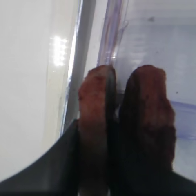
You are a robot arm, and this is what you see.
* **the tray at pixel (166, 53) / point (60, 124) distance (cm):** 11
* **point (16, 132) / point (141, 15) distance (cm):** 16
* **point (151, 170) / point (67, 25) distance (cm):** 14
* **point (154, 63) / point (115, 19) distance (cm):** 5
